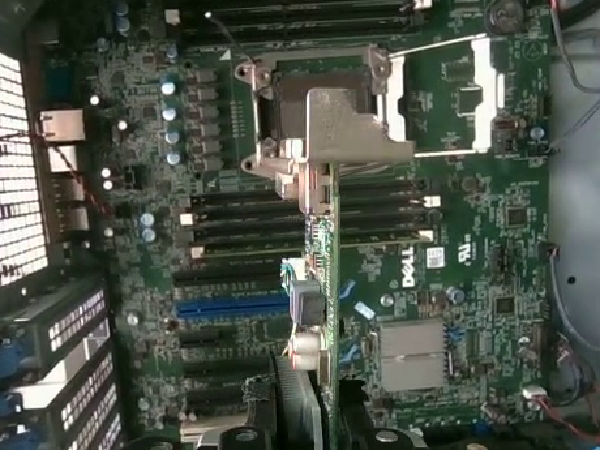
Depth reading at the surface at (236, 311)? Reply in plain English.
It's roughly 0.325 metres from the lens.
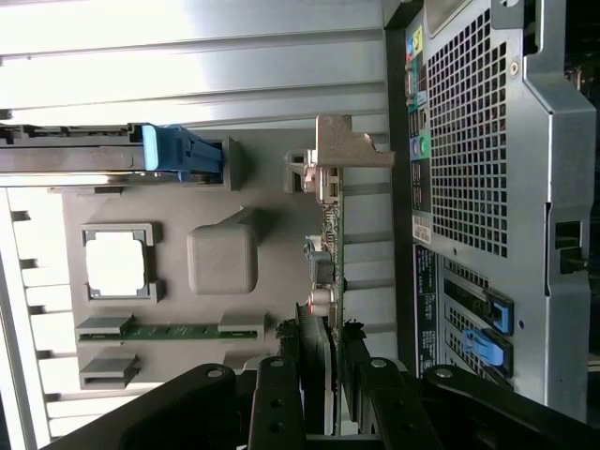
Depth reading at the surface at (282, 13)? Reply in plain English.
It's roughly 0.280 metres from the lens.
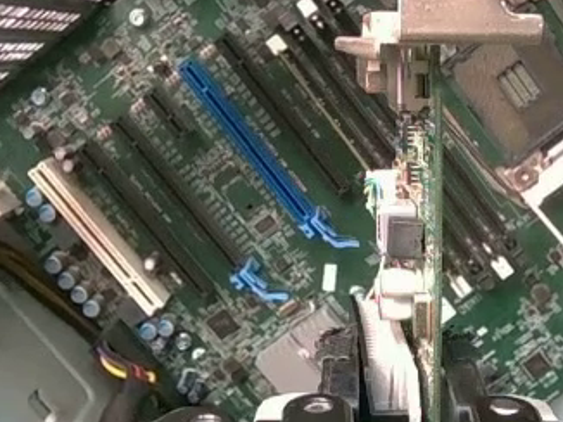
Depth reading at the surface at (499, 75)? Reply in plain English.
It's roughly 0.302 metres from the lens.
